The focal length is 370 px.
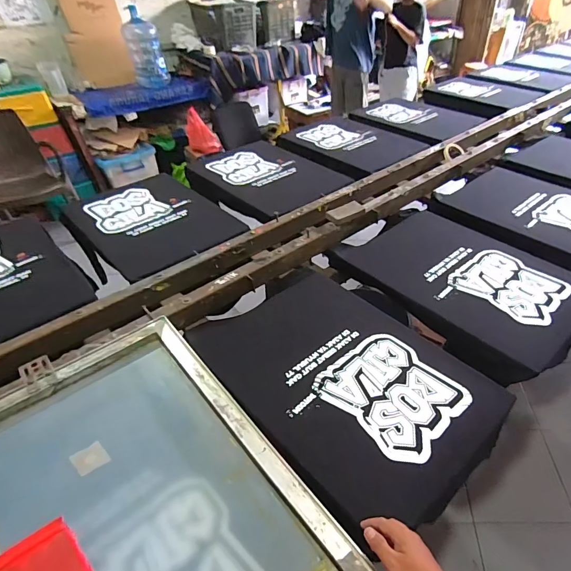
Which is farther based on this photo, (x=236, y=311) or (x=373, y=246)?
(x=236, y=311)

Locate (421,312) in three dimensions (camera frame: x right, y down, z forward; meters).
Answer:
(0.345, 0.071, 0.892)

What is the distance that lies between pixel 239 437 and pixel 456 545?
1.11 m

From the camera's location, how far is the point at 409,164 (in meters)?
1.47

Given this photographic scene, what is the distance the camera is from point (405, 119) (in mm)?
1998

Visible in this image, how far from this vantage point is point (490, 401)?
2.125 ft

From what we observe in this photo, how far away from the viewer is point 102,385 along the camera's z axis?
767 millimetres

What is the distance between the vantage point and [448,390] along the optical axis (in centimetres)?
68.6

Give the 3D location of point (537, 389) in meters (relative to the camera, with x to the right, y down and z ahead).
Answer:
(1.267, 0.518, 1.648)

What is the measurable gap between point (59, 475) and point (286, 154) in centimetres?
144.5

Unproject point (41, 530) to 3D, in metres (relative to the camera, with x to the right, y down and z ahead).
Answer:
(-0.365, 0.375, 0.573)

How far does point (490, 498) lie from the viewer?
1397 mm

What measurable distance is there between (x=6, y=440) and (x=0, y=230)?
93.4 cm

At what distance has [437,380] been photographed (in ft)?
2.33

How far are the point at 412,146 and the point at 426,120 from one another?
377 mm

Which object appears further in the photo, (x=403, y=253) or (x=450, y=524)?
(x=450, y=524)

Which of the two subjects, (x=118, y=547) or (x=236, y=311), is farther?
(x=236, y=311)

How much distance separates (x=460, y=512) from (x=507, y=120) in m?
1.75

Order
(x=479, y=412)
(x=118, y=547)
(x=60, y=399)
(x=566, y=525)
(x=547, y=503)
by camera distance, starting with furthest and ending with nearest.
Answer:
(x=547, y=503)
(x=566, y=525)
(x=60, y=399)
(x=479, y=412)
(x=118, y=547)

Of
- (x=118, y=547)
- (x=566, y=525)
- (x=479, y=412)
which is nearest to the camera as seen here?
(x=118, y=547)

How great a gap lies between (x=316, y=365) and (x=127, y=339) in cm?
39.9

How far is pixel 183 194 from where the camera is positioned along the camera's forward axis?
4.946ft

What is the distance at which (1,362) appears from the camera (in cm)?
88.1
